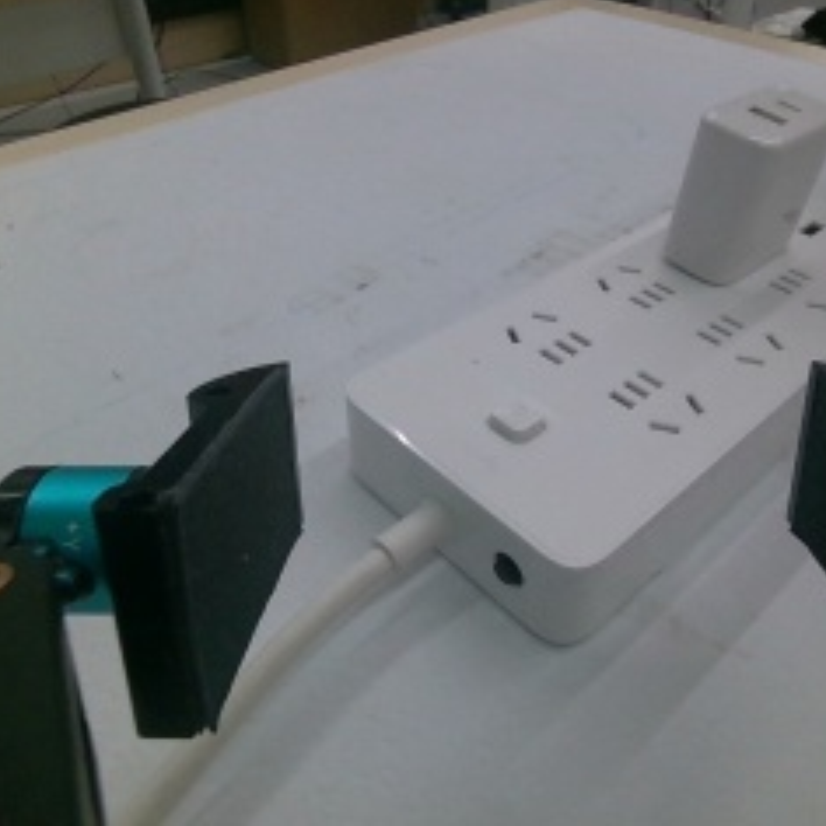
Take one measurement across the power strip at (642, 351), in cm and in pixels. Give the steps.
Physical size ≈ 9.1 cm
Endpoints: (563, 268), (761, 476)
Apparent size = sqrt((761 - 563)^2 + (476 - 268)^2) = 287 px
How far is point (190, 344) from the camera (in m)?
0.27
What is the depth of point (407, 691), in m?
0.17
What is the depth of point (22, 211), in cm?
33.7
